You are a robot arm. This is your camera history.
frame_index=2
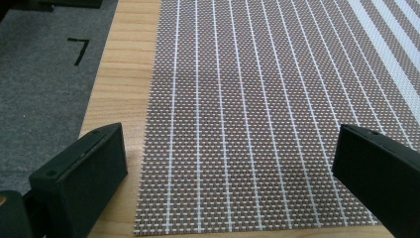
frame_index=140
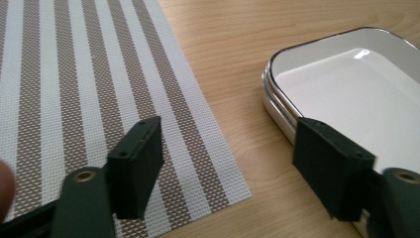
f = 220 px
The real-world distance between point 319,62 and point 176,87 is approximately 0.13 metres.
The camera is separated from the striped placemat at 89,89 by 0.15 metres.
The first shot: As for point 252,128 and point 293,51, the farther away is point 293,51.
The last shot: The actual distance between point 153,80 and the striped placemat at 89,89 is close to 0.04 metres.
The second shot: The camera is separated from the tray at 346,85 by 0.19 metres.
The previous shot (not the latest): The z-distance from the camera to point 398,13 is 0.18 metres.
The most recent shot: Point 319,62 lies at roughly 0.19 metres from the camera.
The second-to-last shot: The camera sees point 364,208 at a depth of 0.10 metres.
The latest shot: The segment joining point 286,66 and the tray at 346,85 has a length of 0.06 metres.
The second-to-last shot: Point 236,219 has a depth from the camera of 0.09 metres.
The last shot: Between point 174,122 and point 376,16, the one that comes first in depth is point 174,122.
